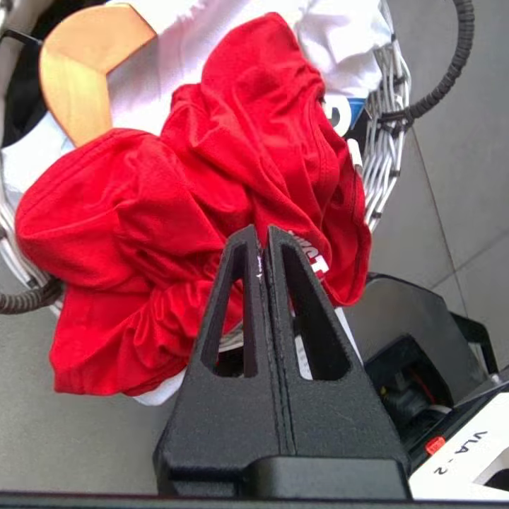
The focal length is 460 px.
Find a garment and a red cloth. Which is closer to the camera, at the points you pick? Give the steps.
Garment: pixel (340, 27), depth ≈ 37.8 cm
Red cloth: pixel (132, 211), depth ≈ 28.7 cm
Depths: 28.7 < 37.8
Closer to the camera: red cloth
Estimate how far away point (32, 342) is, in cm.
65.0
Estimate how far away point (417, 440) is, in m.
0.484
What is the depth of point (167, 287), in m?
0.315
